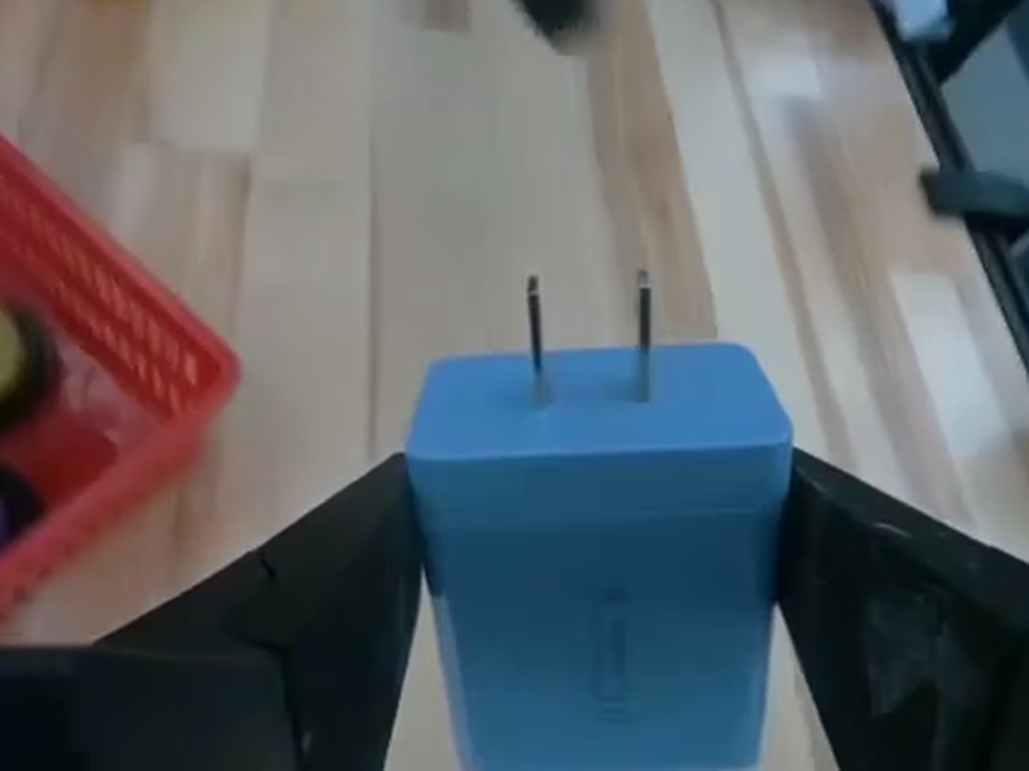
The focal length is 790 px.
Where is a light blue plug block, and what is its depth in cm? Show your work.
Location: (602, 496)
Edges: (426, 557), (774, 557)
Size in the image = 774 - 426 = 348 px
True size ≈ 4.2 cm
Distance from the camera = focal length · true size / size in the image = 790 · 4.2 / 348 = 9.5 cm
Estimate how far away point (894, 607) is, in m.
0.07
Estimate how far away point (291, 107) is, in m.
0.31
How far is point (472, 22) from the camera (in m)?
0.35
